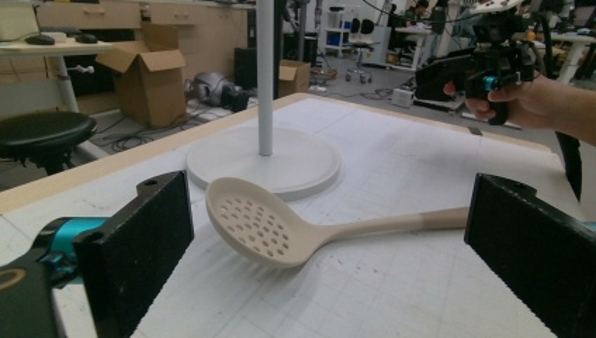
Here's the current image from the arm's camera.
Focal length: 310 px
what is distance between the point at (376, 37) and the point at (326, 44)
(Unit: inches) 26.5 in
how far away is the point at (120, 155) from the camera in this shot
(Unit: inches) 16.7 in
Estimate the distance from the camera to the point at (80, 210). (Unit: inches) 11.9 in
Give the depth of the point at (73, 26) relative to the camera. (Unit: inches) 75.8 in
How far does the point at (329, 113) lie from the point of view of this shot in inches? 25.6 in
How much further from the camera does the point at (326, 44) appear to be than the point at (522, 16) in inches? 154.5 in
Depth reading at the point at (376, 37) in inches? 161.8 in
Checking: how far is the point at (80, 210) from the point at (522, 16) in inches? 21.0 in
